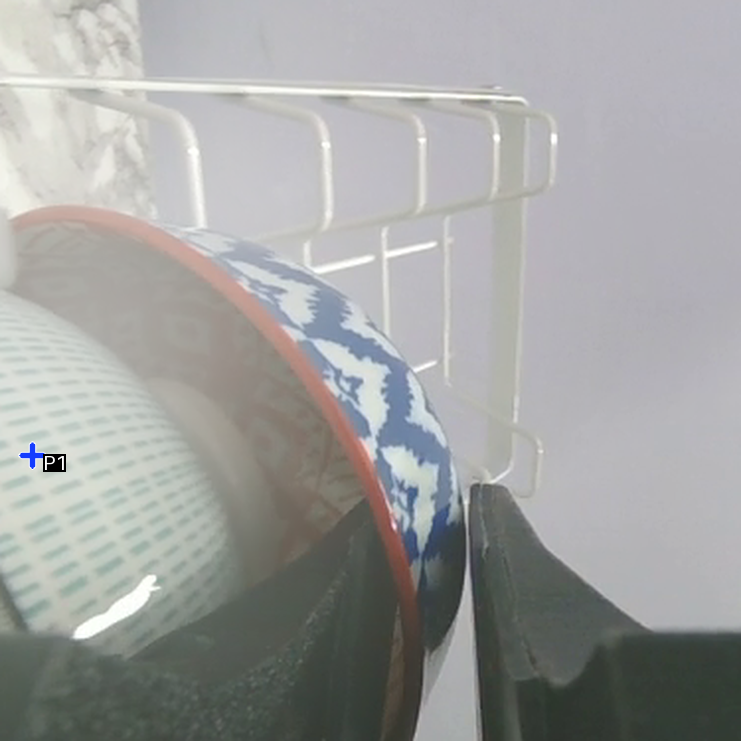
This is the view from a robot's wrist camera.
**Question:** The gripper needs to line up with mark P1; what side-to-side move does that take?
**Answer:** Seen from the wrist camera, mark P1 is offset from the fingertips by 47 millimetres left.

